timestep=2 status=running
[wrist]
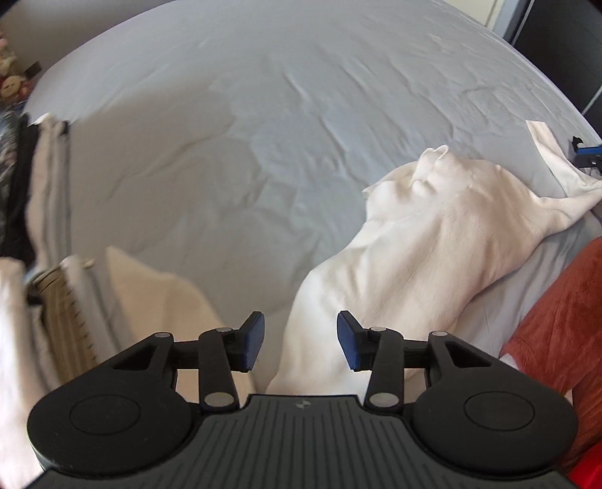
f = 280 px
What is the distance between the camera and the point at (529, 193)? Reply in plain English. About 33.2 cm.
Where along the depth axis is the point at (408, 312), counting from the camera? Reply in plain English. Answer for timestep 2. Maybe 23.1 cm.
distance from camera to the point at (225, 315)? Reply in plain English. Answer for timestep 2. The camera is 28.1 cm from the point at (225, 315).
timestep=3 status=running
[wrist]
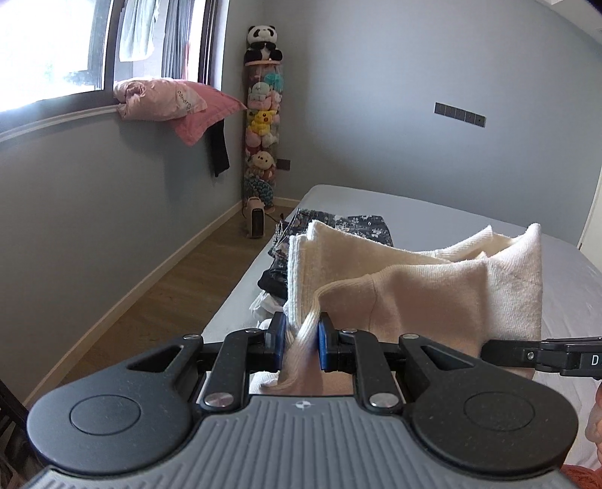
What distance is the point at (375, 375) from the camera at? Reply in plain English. I'd estimate 6.9 cm.
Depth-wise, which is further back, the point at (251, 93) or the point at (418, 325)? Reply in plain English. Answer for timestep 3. That would be the point at (251, 93).
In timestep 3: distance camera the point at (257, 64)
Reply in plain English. The point at (257, 64) sits about 169.5 cm away.
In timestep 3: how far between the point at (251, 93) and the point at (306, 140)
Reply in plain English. About 58.2 cm apart.
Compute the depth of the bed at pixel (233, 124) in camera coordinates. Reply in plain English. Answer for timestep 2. 37.8 cm from the camera.
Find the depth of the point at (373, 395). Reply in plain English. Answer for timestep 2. Somewhere near 6.2 cm.
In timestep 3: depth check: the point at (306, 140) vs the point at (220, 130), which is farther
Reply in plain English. That would be the point at (306, 140).
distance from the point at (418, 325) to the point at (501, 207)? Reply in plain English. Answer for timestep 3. That's roughly 237.2 cm.
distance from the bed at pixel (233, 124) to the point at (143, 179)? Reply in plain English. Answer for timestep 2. Looks like 15.5 cm.
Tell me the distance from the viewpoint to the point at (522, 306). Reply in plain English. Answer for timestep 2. Looks like 28.9 cm.
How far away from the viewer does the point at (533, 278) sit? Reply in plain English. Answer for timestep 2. Approximately 30.3 cm.
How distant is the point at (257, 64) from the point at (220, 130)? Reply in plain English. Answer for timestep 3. ~62.7 cm
